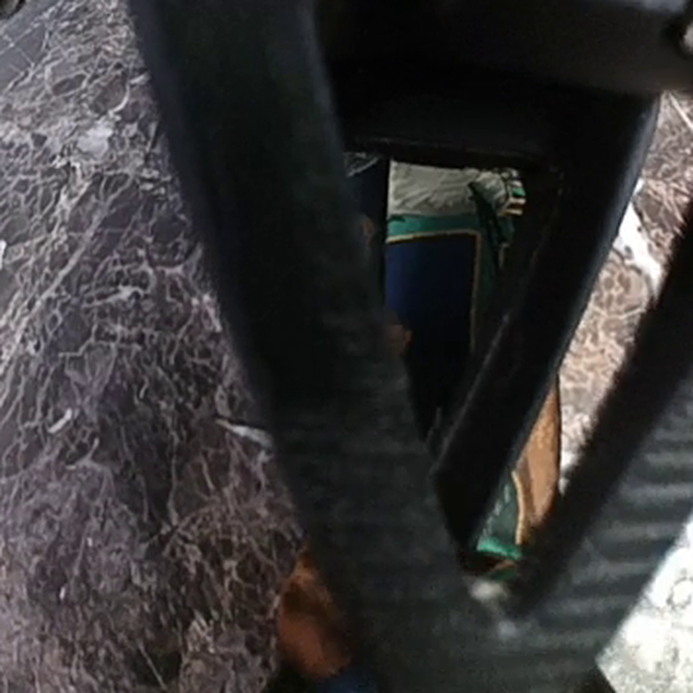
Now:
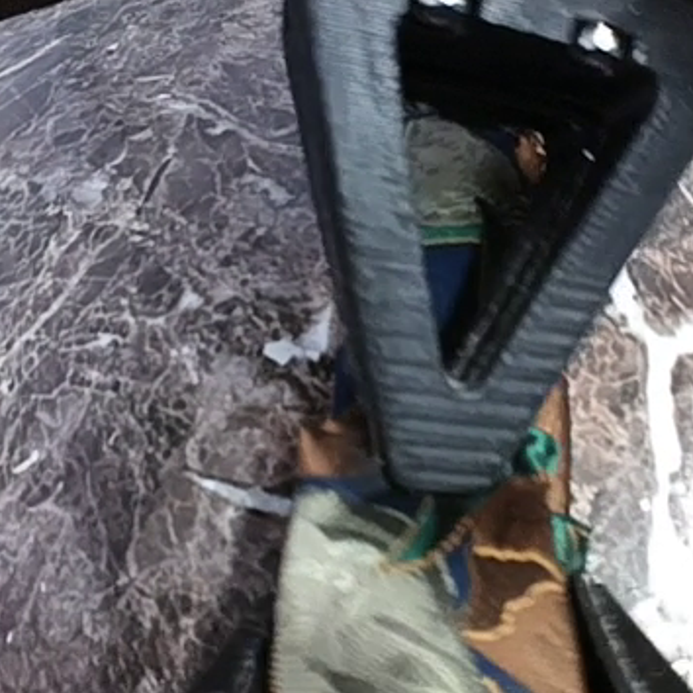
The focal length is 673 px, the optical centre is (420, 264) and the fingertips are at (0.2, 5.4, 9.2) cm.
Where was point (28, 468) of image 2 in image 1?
[63, 427]
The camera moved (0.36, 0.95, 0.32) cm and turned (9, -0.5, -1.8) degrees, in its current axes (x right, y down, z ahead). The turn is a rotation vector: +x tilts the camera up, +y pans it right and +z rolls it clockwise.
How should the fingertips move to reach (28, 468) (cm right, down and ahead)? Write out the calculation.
Same point in image 1: (63, 427)
Lens distortion: too large to triangulate
Depth: about 11.2 cm
Right of the camera: about -7.7 cm
Down from the camera: about 4.0 cm
Offset = (right, down, depth) - fingertips = (-7.7, 4.0, 11.2) - (0.2, 5.4, 9.2) = (-7.9, -1.4, 2.0) cm
If I closed now, would that point be between the fingertips? no
